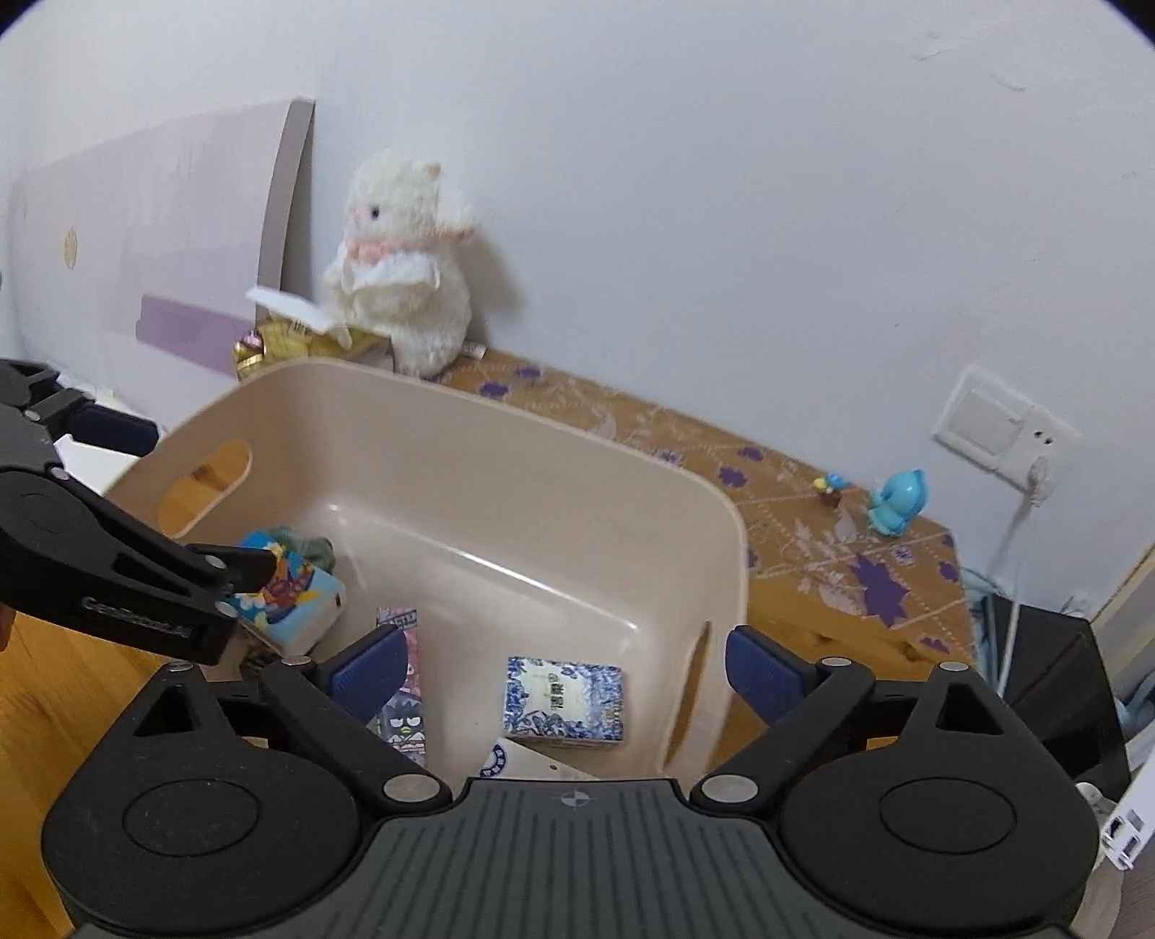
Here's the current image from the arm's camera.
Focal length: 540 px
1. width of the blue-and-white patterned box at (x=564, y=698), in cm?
Probably around 6.4 centimetres.
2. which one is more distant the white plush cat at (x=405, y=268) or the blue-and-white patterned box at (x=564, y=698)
The white plush cat, I'd say.
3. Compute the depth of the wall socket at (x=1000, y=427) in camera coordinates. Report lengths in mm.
Its depth is about 416 millimetres.
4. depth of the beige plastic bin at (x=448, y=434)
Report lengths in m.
About 0.311 metres from the camera.
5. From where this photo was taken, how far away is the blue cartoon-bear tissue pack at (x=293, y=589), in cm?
Around 23.7 centimetres.
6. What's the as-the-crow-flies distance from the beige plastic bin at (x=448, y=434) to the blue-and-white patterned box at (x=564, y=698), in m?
0.163 metres or so.
